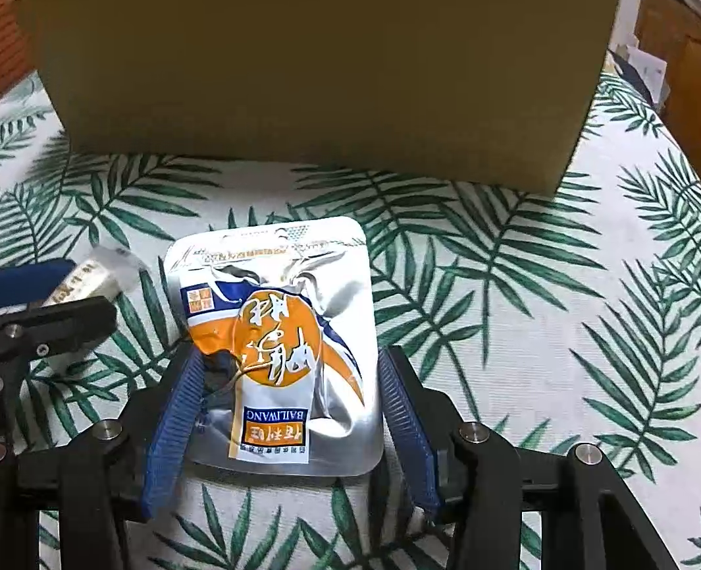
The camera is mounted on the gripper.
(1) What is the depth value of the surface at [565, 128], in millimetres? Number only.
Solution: 161
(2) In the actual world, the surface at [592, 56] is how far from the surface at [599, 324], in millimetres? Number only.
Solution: 113
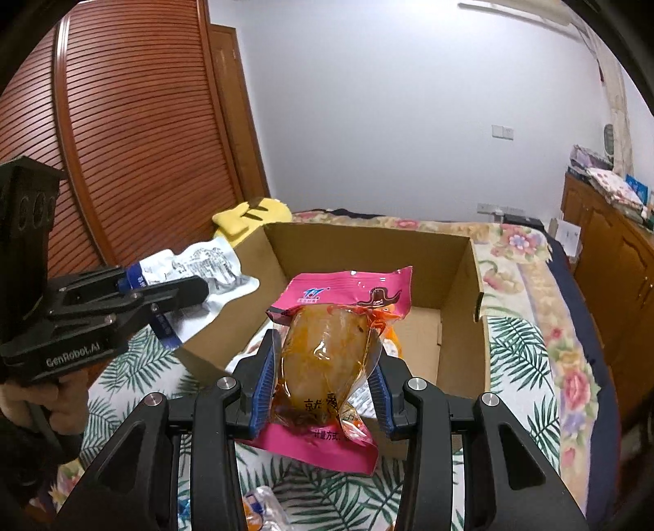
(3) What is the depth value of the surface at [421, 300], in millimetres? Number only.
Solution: 347
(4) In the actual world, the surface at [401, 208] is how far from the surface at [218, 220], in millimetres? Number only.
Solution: 1454
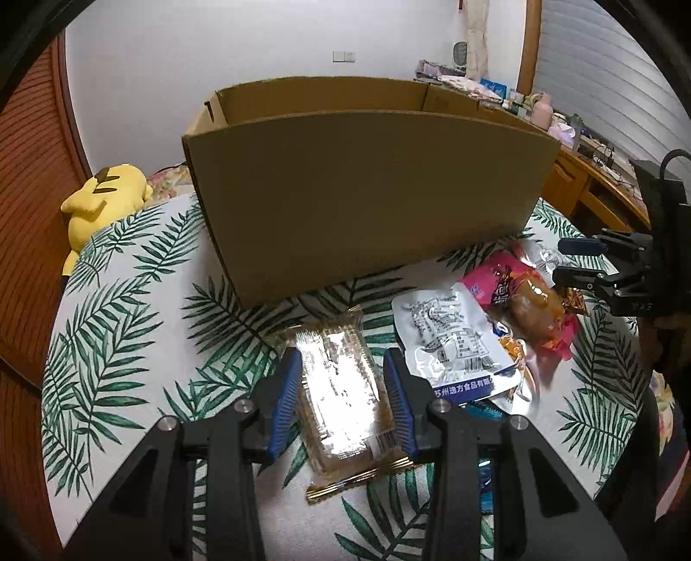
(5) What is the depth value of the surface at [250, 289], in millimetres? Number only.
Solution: 163
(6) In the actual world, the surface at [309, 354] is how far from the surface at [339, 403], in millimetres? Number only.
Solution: 32
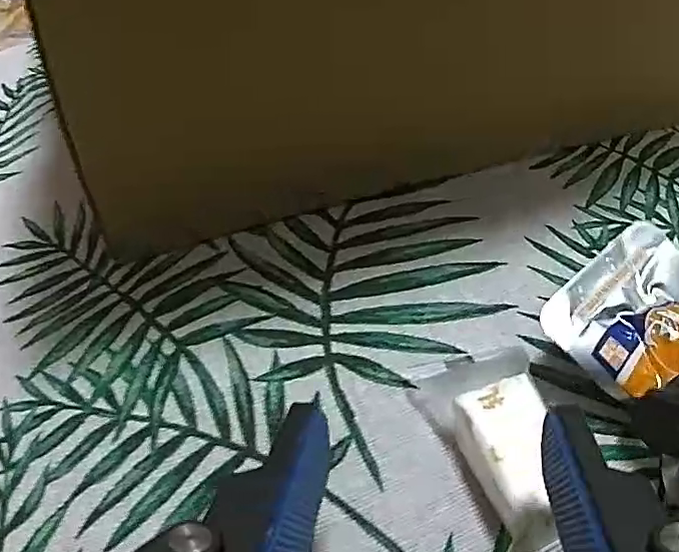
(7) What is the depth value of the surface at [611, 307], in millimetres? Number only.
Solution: 164
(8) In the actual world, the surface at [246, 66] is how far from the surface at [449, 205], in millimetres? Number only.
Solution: 93
